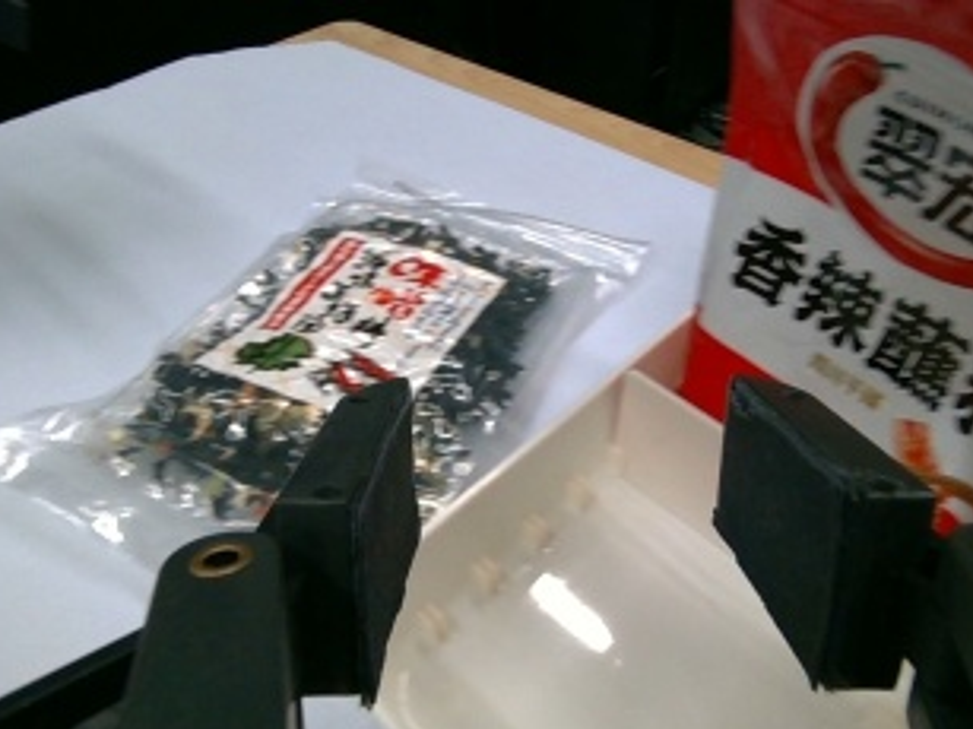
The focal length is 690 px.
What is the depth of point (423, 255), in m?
0.369
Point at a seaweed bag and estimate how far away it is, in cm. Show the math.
Pixel: (423, 290)
Opposite edges: (107, 538), (578, 228)
Apparent size = sqrt((578 - 107)**2 + (538 - 228)**2) = 564 px
Real size ~ 27.7 cm
Depth = focal length * real size / apparent size = 690 * 27.7 / 564 = 33.9 cm
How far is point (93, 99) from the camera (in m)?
0.553
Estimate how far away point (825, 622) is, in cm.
7.5
